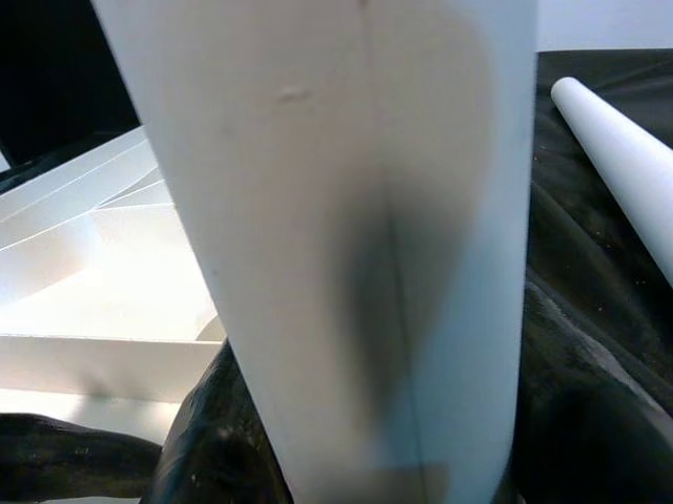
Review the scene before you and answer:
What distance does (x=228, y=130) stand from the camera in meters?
0.047

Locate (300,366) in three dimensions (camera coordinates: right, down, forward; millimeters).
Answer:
(-5, 15, 53)

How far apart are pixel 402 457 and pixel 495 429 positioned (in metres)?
0.013

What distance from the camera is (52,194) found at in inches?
12.71

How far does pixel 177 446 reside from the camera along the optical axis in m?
0.056

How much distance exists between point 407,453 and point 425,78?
45 millimetres

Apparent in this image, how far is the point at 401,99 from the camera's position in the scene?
45mm

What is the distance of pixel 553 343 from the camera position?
0.061 m

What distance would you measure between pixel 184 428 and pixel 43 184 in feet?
1.152

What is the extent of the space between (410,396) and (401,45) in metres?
0.040

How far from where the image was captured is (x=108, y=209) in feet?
0.985

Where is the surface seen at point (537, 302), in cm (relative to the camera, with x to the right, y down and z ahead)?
(3.2, 0.9, 6.8)

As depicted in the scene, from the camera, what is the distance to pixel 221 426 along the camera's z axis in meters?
0.056

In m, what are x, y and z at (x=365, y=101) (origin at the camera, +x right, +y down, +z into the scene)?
(0.003, -0.015, 0.045)

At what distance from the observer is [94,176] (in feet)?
1.162

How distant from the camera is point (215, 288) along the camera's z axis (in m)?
0.055

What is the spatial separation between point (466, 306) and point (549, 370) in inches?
0.69
